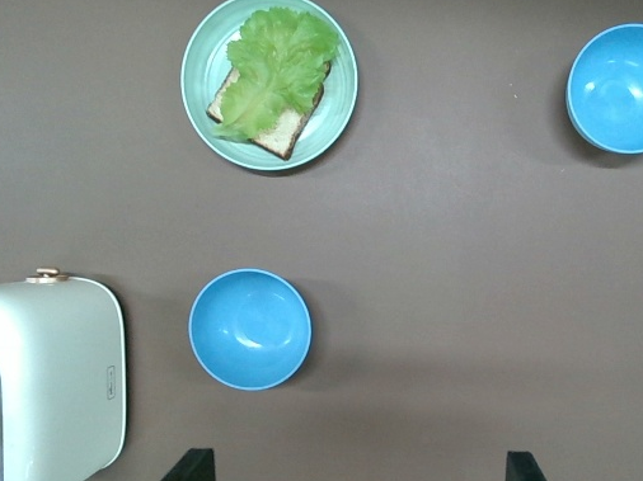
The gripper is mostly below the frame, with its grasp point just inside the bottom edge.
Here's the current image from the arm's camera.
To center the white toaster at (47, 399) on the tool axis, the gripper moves 0.319 metres to the left and 0.081 metres down.
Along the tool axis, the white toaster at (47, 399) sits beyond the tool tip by 0.292 metres.
